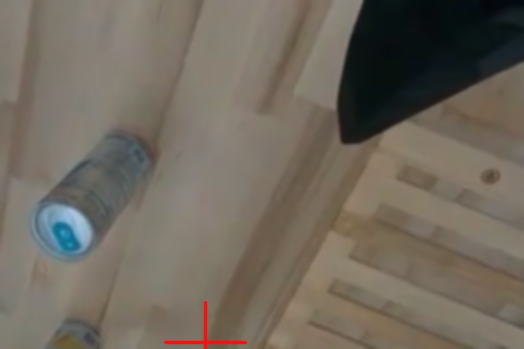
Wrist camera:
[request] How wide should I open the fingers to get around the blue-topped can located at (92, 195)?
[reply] Around 5.1 centimetres, I'd say.
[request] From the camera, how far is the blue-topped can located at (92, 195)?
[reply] About 38.1 centimetres.
